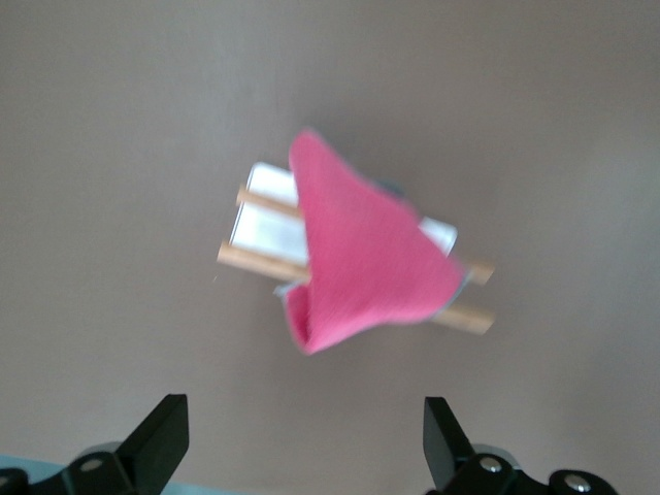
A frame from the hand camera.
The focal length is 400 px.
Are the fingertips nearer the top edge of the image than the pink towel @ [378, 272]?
No.
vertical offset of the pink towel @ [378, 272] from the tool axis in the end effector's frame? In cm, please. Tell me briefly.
Move the gripper 3.7 centimetres up.
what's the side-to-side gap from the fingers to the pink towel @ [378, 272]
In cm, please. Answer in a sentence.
Measured sideways from the fingers, the position of the pink towel @ [378, 272] is 4.2 centimetres to the right.
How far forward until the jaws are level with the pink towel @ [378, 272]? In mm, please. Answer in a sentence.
To be level with the pink towel @ [378, 272], the gripper must still advance 121 millimetres.
